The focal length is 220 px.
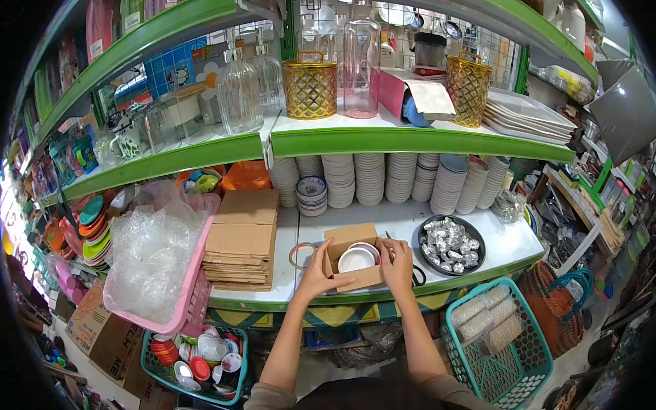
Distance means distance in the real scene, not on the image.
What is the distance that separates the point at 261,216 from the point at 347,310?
35.9cm

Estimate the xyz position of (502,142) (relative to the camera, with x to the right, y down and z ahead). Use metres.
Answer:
(0.327, -0.116, 0.306)

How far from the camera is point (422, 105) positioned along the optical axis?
0.297m

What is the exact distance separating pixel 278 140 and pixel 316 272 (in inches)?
11.13

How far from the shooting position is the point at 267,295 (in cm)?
50.3

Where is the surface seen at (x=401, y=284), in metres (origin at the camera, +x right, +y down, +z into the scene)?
(0.151, 0.166, 0.418)

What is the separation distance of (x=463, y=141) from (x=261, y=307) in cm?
61.9

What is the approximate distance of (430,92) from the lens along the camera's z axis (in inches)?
11.95

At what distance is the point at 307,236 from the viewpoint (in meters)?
0.635

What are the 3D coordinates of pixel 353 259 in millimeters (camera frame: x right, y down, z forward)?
(61, 130, 512)

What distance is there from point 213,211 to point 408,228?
1.838 feet

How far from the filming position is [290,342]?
389mm

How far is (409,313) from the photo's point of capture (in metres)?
0.388

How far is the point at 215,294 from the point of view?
1.630 ft

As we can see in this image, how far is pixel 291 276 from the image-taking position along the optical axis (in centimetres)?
53.9

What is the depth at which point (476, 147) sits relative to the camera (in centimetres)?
32.4

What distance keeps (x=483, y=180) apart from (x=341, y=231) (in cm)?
48.5
